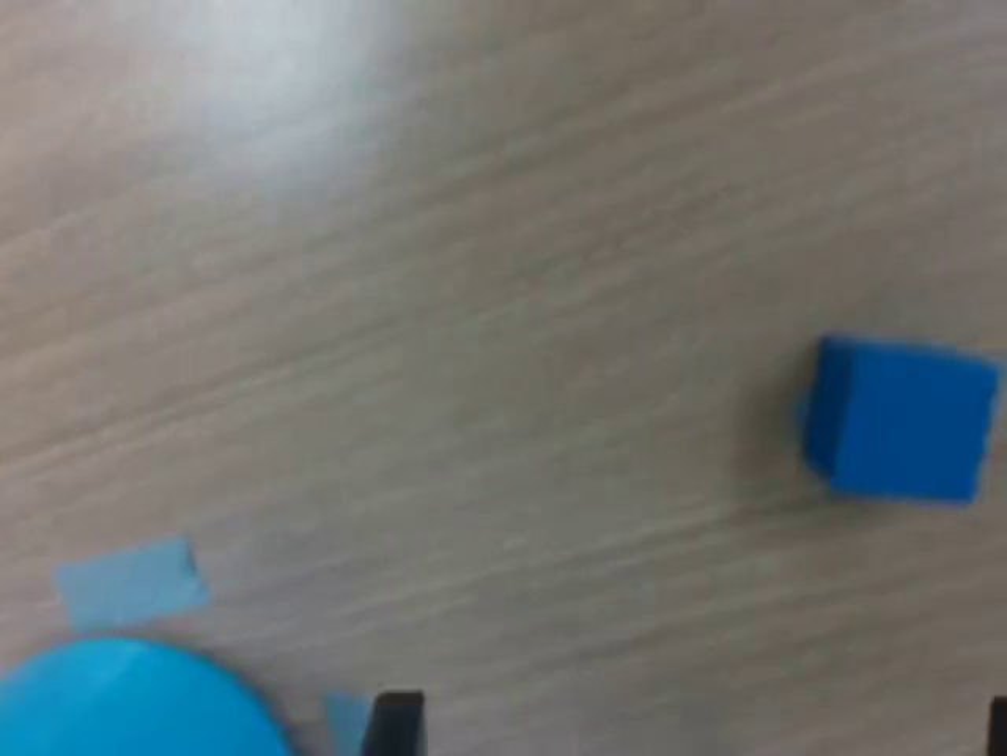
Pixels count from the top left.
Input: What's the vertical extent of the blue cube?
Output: It's 0.027 m tall.
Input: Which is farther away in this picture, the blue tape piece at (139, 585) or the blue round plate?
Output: The blue tape piece is deeper.
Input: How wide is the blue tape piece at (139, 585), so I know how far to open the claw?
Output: I'd put it at 0.017 m.
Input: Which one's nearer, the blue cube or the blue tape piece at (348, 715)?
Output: The blue cube is the nearer one.
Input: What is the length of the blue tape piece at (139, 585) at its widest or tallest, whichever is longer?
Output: Around 0.031 m long.
